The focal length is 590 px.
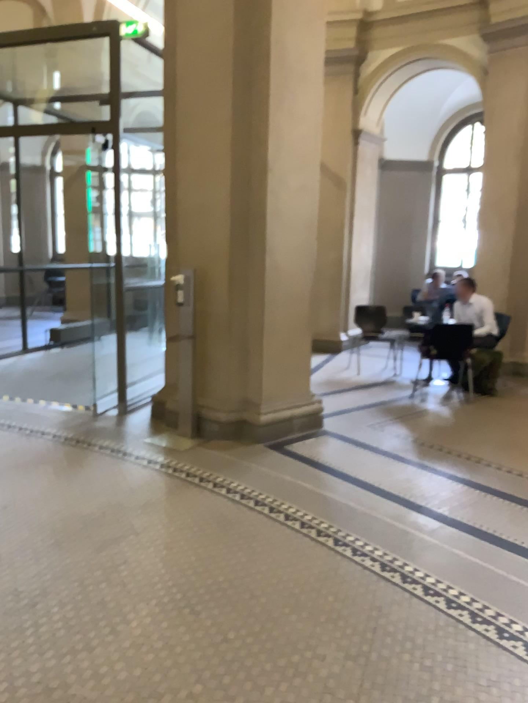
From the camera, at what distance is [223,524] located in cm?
325

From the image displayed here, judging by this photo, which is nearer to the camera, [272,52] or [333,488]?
[333,488]

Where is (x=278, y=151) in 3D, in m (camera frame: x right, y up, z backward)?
(0.09, 1.49, -4.43)

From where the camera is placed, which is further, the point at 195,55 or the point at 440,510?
the point at 195,55

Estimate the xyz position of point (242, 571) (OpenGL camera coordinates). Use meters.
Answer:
(-0.11, -1.04, -2.79)

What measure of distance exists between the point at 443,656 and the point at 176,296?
132 inches

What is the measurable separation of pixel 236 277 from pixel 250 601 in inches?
103

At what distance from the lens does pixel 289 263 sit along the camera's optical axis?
183 inches

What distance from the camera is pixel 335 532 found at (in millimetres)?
3191

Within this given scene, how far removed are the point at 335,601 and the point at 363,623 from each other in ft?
0.57

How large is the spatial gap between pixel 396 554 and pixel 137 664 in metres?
1.40

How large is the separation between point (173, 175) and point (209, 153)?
41 cm

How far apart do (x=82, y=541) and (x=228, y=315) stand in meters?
2.14

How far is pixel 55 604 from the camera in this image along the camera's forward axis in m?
2.51

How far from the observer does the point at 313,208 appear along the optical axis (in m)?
4.75

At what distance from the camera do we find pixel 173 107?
4.64m

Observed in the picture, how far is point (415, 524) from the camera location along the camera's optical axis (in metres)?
3.32

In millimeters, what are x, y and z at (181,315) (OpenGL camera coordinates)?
(-679, 273, -4812)

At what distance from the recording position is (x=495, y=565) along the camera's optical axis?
9.55 feet

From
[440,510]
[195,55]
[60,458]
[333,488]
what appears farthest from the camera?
[195,55]

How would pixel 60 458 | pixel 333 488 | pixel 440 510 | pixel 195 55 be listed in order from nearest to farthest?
pixel 440 510 < pixel 333 488 < pixel 60 458 < pixel 195 55

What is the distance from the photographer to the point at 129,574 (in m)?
2.75

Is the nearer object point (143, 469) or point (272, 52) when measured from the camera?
point (143, 469)
